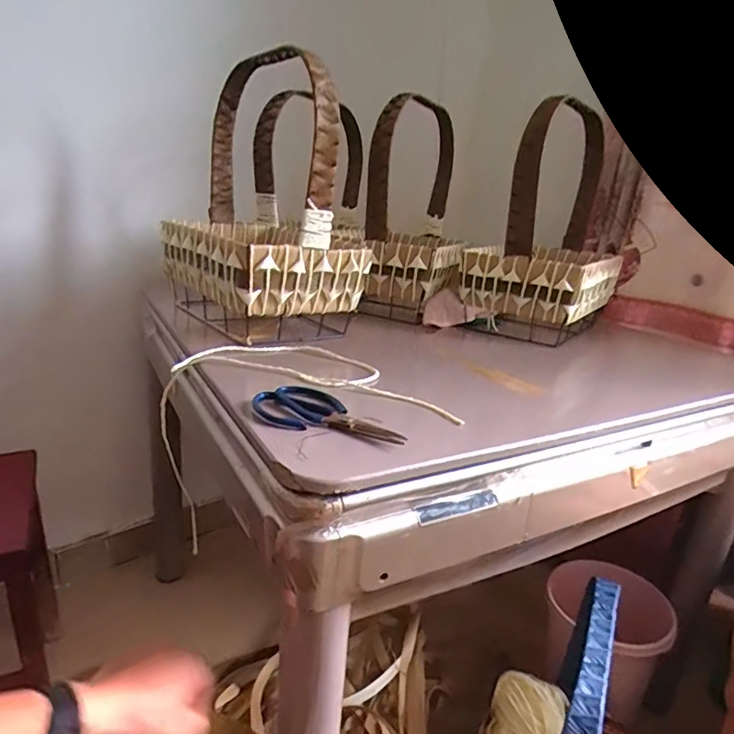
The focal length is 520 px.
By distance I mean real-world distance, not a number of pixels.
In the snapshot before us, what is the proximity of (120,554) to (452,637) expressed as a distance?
90.9 cm

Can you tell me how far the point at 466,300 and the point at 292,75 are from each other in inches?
22.40

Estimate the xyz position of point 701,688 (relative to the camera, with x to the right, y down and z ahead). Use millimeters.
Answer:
(709, 681, 1079)

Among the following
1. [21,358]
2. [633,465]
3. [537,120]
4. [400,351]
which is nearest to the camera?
[633,465]

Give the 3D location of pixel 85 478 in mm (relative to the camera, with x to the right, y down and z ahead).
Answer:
(-826, 328, 1527)

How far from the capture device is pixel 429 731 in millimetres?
1019

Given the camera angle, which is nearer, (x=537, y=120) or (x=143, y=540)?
(x=537, y=120)

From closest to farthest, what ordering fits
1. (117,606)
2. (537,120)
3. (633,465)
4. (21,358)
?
(633,465) → (537,120) → (21,358) → (117,606)

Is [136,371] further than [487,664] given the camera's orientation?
Yes

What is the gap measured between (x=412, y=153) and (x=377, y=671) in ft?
3.640

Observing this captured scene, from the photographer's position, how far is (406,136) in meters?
1.087

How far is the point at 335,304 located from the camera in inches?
32.85

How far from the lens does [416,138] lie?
111.5 cm

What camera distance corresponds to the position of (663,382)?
111.6 cm

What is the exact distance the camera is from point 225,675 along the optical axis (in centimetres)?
111.1

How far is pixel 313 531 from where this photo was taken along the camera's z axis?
0.440m

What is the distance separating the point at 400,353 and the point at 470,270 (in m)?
0.210

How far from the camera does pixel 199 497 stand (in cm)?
154.2

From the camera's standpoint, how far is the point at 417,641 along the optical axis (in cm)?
112.4

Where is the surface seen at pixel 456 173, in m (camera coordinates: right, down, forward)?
(0.387, -0.834, 2.242)

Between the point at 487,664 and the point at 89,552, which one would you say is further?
the point at 89,552

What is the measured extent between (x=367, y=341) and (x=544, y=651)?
2.758 ft

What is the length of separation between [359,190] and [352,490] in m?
1.107
